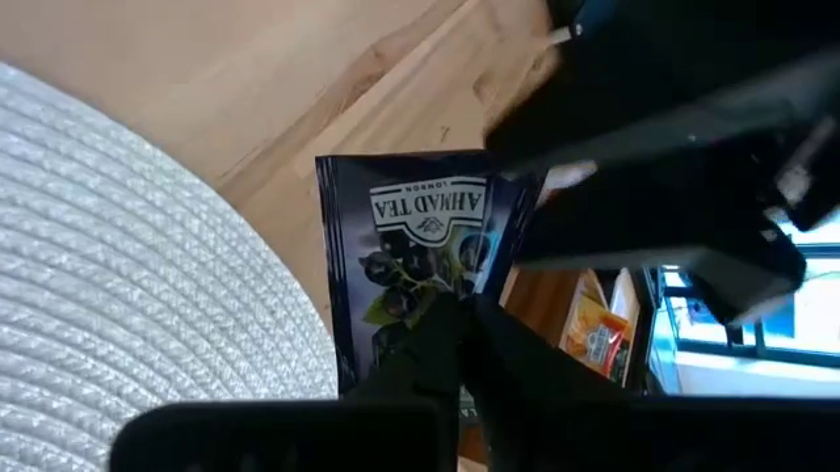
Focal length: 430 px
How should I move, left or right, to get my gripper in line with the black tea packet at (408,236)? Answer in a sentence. The black tea packet at (408,236) is positioned to the gripper's left.
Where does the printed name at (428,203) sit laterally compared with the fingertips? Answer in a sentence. The horizontal offset in the image from the tool tip to the printed name at (428,203) is 1.0cm to the left.
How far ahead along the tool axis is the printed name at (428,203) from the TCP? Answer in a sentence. The forward distance from the fingertips along the gripper's axis to the printed name at (428,203) is 0.8cm.
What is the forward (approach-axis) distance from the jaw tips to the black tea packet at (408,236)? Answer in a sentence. In the gripper's forward direction, the gap from the tips to the black tea packet at (408,236) measures 0.7cm.
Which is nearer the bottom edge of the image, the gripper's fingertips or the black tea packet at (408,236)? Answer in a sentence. The gripper's fingertips are nearer the bottom of the image than the black tea packet at (408,236).
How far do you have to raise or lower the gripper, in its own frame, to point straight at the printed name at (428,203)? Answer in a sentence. For the arm to point straight at the printed name at (428,203), its up/down shift in the tool frame is 2.6cm up.
